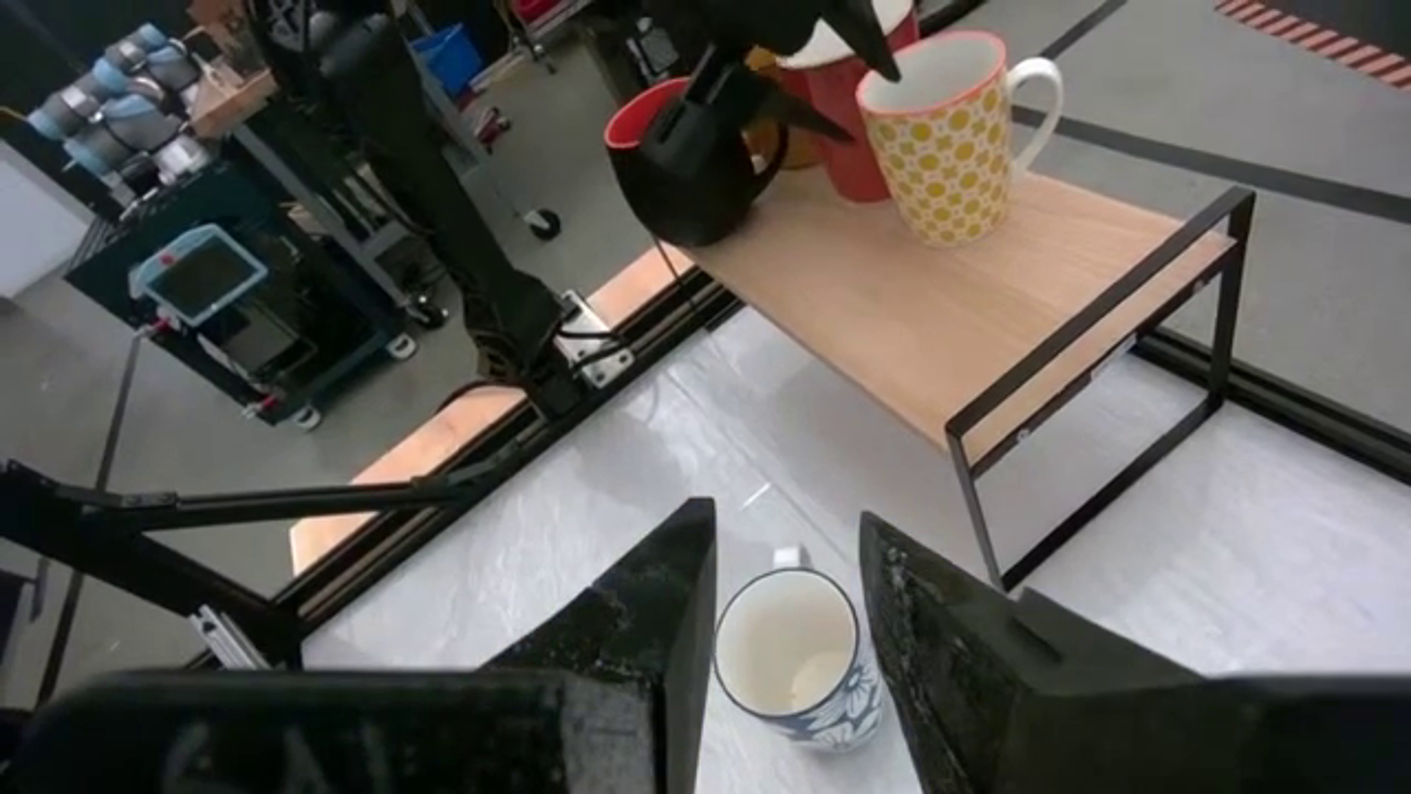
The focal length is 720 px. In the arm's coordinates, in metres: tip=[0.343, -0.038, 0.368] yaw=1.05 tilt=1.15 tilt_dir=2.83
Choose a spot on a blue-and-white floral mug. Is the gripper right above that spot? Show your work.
Blue-and-white floral mug: pixel (796, 660)
Going straight down, the gripper lands: below the image
Error right in the image ≈ -0.089 m
Error up in the image ≈ 0.099 m
Image right, in the arm's axes = (cos(yaw), sin(yaw)) = (cos(1.05), sin(1.05)) = (0.498, 0.867)
Image up, in the arm's axes = (-sin(yaw), cos(yaw)) = (-0.867, 0.498)
Move = error right × image right + error up × image up = -0.089 × (0.498, 0.867) + 0.099 × (-0.867, 0.498) = (-0.130, -0.028) m
New position = tip + move = (0.343, -0.038) + (-0.130, -0.028) = (0.213, -0.066) m
Distance to move = √((-0.130)² + (-0.028)²) = 0.133 m
Lined up (within 0.02 m)? 0.133 ≥ 0.02, so no
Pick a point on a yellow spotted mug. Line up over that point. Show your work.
Yellow spotted mug: pixel (933, 113)
Going straight down, the gripper lands: below the image
Error right in the image ≈ 0.065 m
Error up in the image ≈ 0.324 m
Image right, in the arm's axes = (cos(yaw), sin(yaw)) = (cos(1.05), sin(1.05)) = (0.498, 0.867)
Image up, in the arm's axes = (-sin(yaw), cos(yaw)) = (-0.867, 0.498)
Move = error right × image right + error up × image up = 0.065 × (0.498, 0.867) + 0.324 × (-0.867, 0.498) = (-0.249, 0.218) m
New position = tip + move = (0.343, -0.038) + (-0.249, 0.218) = (0.094, 0.180) m
Distance to move = √((-0.249)² + 0.218²) = 0.331 m
Lined up to begin with (within 0.02 m)? 0.331 ≥ 0.02, so no
